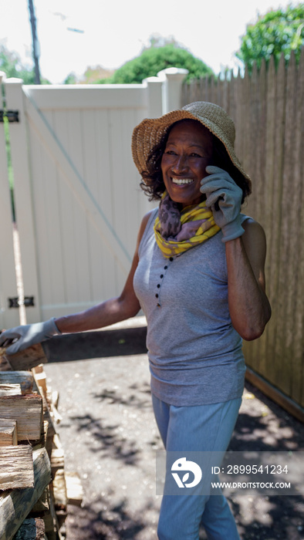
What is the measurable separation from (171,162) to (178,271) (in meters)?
0.45

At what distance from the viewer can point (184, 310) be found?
1776 mm

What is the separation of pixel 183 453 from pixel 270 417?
2172mm

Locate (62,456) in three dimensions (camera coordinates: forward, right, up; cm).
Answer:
(230, -44, -91)

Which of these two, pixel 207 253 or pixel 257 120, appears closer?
pixel 207 253

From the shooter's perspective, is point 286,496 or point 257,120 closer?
point 286,496

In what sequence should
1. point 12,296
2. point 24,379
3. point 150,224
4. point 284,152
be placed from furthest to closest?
point 12,296
point 284,152
point 150,224
point 24,379

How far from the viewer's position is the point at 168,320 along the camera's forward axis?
1825 mm

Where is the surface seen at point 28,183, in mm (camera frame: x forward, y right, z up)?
(4879, -1270, 896)

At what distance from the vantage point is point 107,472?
3.06 meters

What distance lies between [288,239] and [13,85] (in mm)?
3124

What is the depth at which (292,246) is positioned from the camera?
355cm

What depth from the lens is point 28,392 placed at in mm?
1719

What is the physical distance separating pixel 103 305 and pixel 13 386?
72cm

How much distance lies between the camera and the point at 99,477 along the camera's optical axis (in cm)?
302

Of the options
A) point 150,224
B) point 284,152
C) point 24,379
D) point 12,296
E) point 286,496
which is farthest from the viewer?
point 12,296

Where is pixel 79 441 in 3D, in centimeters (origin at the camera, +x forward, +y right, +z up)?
(343, -52, -124)

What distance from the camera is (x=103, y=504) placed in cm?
276

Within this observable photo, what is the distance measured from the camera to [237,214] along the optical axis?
1675 millimetres

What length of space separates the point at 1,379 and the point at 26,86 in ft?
12.7

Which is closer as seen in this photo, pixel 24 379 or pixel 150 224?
pixel 24 379

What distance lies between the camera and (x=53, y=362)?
16.0 feet

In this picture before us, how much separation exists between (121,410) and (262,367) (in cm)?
129
